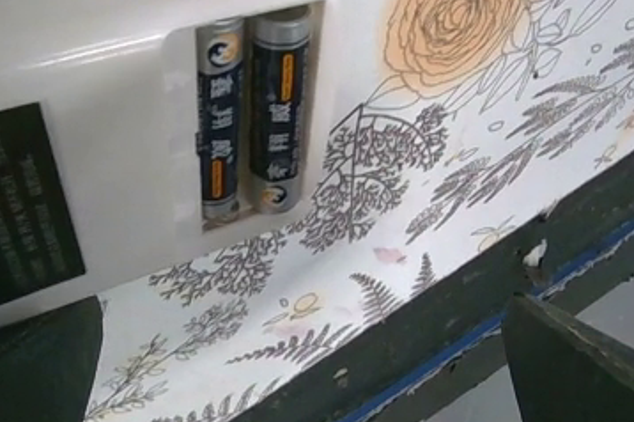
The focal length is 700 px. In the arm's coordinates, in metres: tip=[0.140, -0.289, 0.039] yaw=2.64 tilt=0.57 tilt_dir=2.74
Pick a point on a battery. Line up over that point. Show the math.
Battery: pixel (280, 36)
Where the gripper would land: (245, 234)
Gap right in the picture ≈ 0.001 m
Gap up in the picture ≈ 0.062 m
Picture right, in the arm's axes = (cos(yaw), sin(yaw)) = (cos(2.64), sin(2.64)) = (-0.877, 0.481)
Picture up, in the arm's axes = (-sin(yaw), cos(yaw)) = (-0.481, -0.877)
Move = gap right * picture right + gap up * picture up = 0.001 * (-0.877, 0.481) + 0.062 * (-0.481, -0.877) = (-0.031, -0.054) m
Target = tip + move = (0.140, -0.289) + (-0.031, -0.054) = (0.109, -0.343) m
Distance to move = sqrt((-0.031)^2 + (-0.054)^2) = 0.062 m
Lined up already (within 0.02 m)? 0.062 >= 0.02, so no
